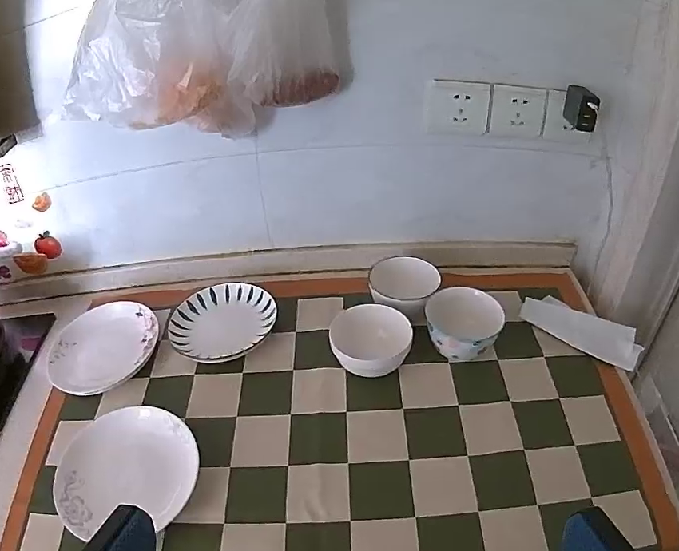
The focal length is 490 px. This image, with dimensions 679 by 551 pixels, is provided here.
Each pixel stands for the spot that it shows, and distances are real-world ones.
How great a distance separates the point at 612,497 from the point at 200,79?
71.6 centimetres

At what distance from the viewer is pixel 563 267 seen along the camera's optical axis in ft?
2.815

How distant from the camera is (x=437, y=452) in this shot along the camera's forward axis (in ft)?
1.876

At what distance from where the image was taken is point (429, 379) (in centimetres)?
66.5

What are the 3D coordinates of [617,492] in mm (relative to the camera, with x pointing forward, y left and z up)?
(501, -347, -255)

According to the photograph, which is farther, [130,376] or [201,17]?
[130,376]

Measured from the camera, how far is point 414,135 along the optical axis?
2.401ft

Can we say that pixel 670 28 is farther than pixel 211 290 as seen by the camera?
No

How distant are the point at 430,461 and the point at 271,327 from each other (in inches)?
12.42

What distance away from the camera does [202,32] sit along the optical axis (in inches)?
20.88

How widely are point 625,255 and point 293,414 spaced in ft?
1.883

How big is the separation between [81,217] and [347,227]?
478 millimetres

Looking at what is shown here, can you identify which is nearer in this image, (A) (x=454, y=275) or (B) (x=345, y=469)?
(B) (x=345, y=469)

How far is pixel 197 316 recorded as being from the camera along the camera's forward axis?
79.4 cm

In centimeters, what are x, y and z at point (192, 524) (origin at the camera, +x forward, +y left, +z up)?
(50.8, 17.6, -28.4)

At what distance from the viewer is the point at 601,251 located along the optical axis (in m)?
0.780

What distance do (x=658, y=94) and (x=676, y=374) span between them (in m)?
0.442

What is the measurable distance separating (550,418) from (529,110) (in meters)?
0.457

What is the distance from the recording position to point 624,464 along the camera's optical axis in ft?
1.740

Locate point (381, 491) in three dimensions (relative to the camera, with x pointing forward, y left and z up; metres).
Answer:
(0.534, -0.048, -0.249)

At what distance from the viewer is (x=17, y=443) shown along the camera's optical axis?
23.96 inches
